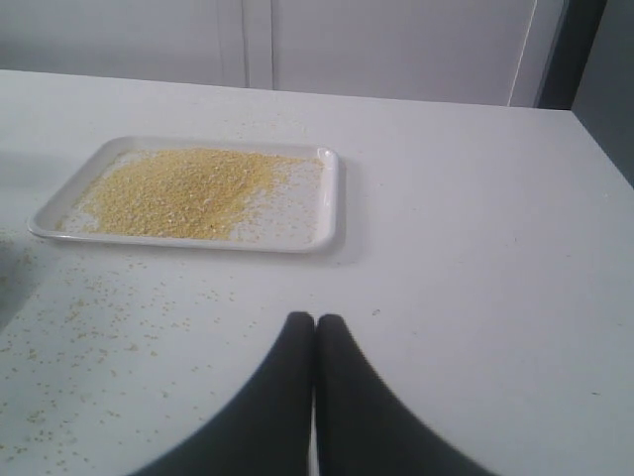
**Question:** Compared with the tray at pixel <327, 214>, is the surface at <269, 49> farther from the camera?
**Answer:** Yes

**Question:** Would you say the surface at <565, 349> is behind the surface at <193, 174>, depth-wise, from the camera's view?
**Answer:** No

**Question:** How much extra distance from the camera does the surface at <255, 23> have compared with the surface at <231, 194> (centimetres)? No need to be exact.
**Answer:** 39 cm

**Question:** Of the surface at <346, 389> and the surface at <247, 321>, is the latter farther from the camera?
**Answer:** Yes

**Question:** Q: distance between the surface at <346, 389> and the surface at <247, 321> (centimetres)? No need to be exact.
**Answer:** 28 cm

